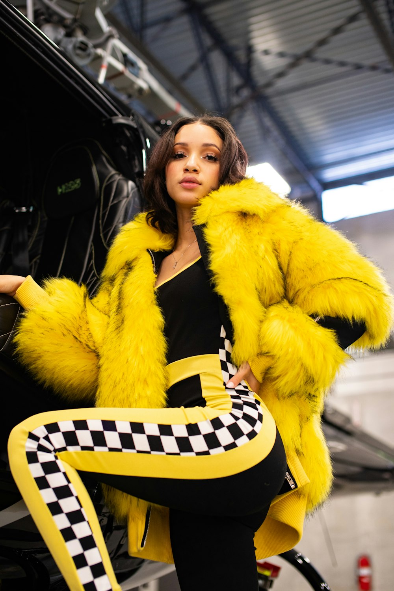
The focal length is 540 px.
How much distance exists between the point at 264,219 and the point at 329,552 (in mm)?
4323

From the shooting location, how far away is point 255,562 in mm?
1178

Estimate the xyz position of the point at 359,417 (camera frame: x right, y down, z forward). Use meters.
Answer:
(2.19, 1.64, 7.24)

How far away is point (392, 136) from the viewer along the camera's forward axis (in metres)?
8.42

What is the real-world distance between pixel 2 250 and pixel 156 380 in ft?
3.64

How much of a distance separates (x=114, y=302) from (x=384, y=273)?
0.76 metres

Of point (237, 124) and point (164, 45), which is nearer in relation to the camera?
point (164, 45)

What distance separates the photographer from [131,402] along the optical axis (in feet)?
4.17

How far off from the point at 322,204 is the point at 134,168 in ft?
26.9

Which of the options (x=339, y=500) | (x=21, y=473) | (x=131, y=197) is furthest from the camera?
(x=339, y=500)

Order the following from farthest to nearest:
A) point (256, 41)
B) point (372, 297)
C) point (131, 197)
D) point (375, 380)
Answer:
point (375, 380), point (256, 41), point (131, 197), point (372, 297)

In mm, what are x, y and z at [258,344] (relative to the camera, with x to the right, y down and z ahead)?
(148, 120, 1300)

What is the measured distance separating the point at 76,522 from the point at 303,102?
7420 mm

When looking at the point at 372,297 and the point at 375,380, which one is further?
the point at 375,380

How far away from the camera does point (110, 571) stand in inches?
39.5

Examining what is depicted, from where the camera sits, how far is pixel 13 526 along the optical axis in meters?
1.18

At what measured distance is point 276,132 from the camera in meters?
8.13

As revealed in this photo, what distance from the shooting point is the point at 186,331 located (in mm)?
1365

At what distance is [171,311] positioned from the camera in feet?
4.64

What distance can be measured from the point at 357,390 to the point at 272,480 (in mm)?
6938

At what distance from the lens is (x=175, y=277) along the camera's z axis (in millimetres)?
1445

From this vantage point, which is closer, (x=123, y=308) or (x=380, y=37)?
(x=123, y=308)

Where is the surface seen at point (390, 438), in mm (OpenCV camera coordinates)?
(2441, 1804, 6781)
